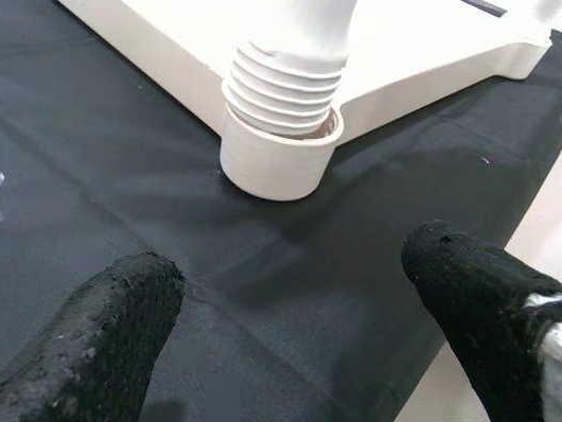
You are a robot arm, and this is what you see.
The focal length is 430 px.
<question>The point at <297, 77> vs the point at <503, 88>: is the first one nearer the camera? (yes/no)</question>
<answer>yes</answer>
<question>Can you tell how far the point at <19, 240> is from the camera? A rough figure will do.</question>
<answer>155 mm</answer>
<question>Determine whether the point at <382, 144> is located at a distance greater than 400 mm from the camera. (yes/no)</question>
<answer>no</answer>
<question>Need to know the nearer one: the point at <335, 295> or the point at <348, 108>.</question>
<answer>the point at <335, 295></answer>
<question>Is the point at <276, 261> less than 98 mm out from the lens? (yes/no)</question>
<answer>no</answer>
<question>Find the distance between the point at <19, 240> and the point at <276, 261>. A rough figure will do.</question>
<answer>95 mm</answer>
